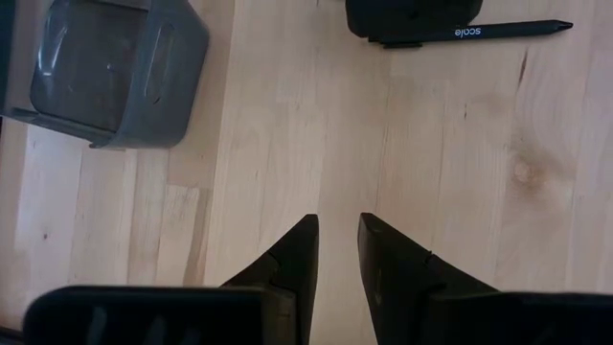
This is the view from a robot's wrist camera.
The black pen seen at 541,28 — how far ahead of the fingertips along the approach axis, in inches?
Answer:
6 inches.
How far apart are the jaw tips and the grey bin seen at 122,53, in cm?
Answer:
29 centimetres.
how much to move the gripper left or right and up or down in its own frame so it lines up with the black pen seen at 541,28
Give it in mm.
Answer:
Right 158 millimetres and up 80 millimetres.
